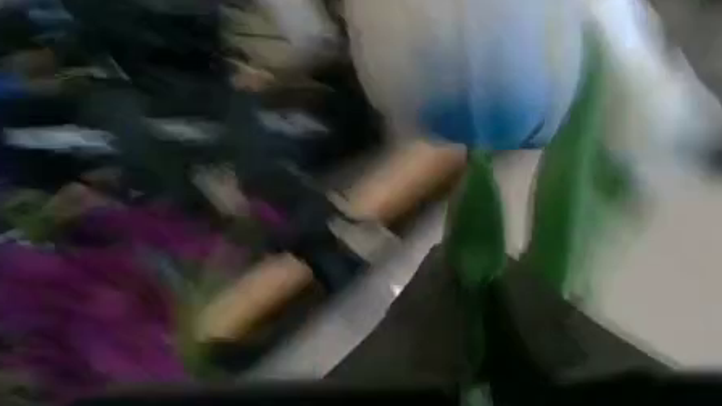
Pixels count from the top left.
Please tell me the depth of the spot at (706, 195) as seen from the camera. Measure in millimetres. 495 millimetres
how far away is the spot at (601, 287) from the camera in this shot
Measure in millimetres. 482 millimetres
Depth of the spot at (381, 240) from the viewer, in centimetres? 69.2 centimetres
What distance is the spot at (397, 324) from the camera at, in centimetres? 6.9 centimetres
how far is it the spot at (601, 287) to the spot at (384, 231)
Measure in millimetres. 297 millimetres
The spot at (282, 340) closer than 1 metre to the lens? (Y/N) Y
